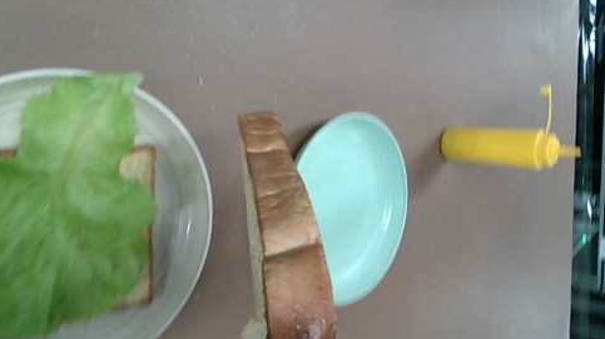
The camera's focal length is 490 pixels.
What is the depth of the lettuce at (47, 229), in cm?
30.3
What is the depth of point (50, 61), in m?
0.309
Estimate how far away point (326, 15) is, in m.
0.500
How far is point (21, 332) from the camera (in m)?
0.282
